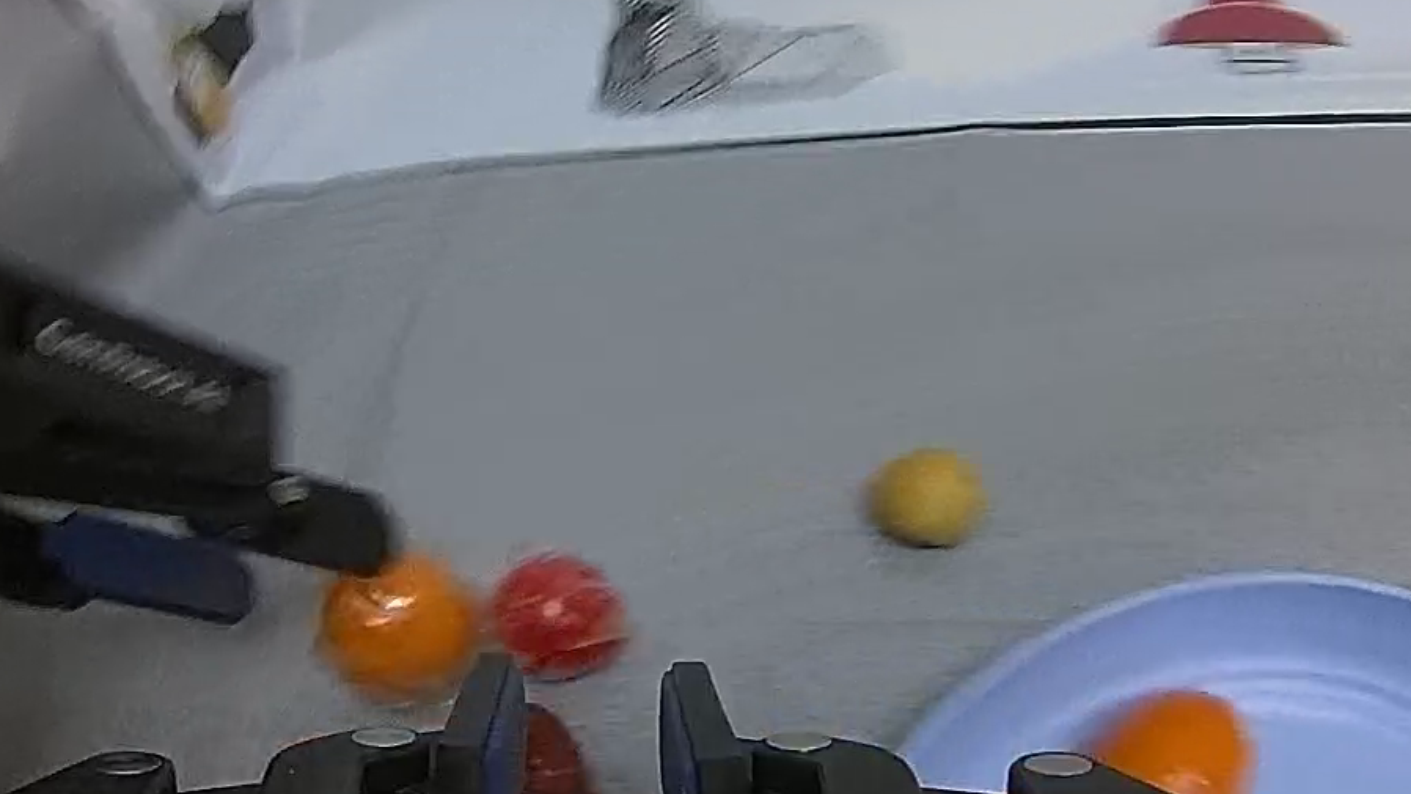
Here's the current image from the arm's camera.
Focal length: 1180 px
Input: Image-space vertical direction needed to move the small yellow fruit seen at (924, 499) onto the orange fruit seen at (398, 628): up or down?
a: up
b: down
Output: b
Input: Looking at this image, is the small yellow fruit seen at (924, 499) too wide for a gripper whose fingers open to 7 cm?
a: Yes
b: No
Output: b
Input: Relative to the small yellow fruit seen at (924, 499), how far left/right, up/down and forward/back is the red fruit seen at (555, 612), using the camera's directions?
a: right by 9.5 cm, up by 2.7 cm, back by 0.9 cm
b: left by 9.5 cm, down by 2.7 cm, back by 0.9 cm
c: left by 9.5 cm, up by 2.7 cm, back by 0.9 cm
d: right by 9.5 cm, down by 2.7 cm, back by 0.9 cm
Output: b
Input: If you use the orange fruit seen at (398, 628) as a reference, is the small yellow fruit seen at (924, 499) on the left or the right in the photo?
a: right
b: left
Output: a
